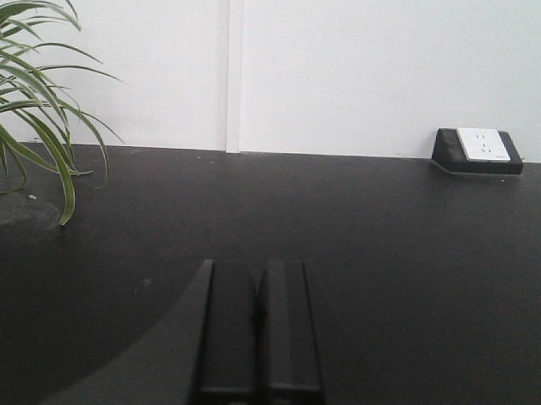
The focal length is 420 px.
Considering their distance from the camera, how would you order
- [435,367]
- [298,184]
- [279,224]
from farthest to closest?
[298,184], [279,224], [435,367]

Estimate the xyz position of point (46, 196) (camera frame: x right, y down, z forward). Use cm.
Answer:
(-32.4, -0.9, 61.6)

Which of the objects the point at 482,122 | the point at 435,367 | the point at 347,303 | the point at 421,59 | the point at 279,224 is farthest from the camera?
the point at 482,122

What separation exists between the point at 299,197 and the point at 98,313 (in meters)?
0.368

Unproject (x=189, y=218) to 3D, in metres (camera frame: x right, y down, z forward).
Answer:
(-0.109, 0.022, 0.574)

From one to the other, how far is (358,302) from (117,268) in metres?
0.249

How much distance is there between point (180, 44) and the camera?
0.798m

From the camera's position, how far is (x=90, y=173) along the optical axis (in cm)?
71.1

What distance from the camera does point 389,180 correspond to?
0.778m

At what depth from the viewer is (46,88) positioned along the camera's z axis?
0.406 m

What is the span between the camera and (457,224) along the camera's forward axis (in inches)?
24.13

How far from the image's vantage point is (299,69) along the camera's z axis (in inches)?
32.78

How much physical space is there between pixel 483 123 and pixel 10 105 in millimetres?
856

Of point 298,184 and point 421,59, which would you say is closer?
point 298,184

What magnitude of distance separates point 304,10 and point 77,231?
566mm

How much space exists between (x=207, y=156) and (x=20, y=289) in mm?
482

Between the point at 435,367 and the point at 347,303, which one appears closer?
the point at 435,367

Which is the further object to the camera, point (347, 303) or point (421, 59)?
point (421, 59)

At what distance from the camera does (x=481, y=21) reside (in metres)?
0.819

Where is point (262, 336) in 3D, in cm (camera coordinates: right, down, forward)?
(-0.2, 2.7, 8.8)

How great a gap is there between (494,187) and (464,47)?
0.286m

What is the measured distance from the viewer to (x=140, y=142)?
864 mm

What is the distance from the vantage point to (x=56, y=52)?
2.584 ft
